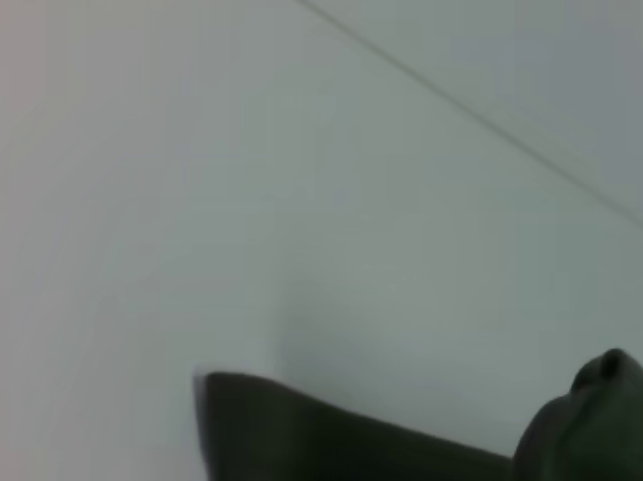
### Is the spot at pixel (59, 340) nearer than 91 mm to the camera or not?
No

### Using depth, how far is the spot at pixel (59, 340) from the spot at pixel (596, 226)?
240 mm

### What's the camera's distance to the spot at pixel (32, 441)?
211 mm

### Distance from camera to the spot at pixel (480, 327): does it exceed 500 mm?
No

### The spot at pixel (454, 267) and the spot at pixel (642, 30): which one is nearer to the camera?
The spot at pixel (454, 267)

